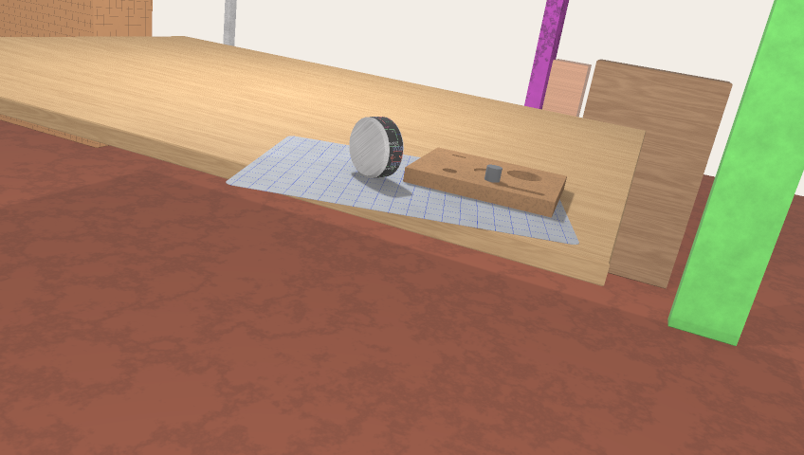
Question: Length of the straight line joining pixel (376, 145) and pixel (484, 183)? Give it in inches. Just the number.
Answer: 6.2

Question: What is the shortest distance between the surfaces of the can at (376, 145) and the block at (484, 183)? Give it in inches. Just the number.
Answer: 0.5

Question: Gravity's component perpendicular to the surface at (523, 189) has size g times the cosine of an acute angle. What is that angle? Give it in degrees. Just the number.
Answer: 0

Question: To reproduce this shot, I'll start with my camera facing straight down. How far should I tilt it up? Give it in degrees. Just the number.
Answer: 70

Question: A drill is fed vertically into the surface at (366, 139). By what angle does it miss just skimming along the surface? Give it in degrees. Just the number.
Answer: 0

